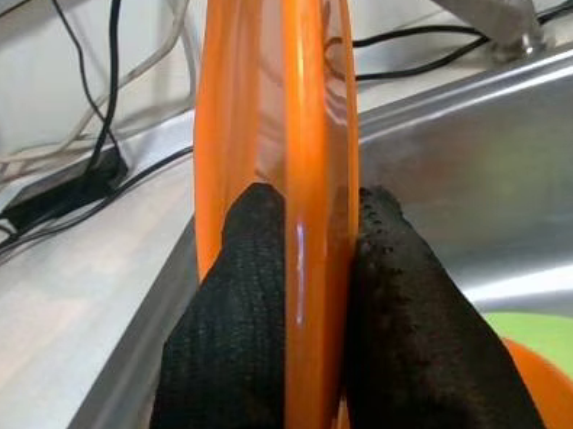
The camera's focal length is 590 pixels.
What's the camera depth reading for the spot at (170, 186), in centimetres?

51.8 cm, roughly.

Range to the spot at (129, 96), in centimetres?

Looks like 56.0 cm.

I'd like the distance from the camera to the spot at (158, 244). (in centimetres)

Close to 43.4 cm.

